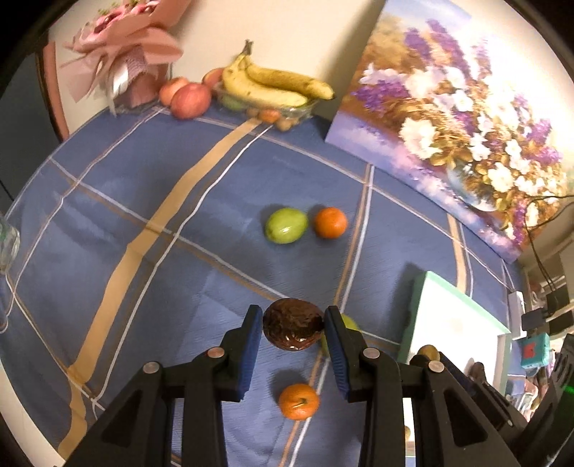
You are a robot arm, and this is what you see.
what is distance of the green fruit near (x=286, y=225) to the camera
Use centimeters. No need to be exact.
About 23 cm from the camera.
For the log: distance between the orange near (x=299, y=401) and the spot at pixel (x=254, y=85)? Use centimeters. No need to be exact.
It's about 45 cm.
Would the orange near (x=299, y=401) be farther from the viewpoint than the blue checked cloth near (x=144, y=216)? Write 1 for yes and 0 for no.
0
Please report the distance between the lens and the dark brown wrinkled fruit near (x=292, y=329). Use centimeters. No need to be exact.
Maybe 11 cm.
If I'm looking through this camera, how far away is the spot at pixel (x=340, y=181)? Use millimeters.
Looks like 317 mm.
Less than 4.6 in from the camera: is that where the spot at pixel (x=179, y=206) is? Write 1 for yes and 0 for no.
0
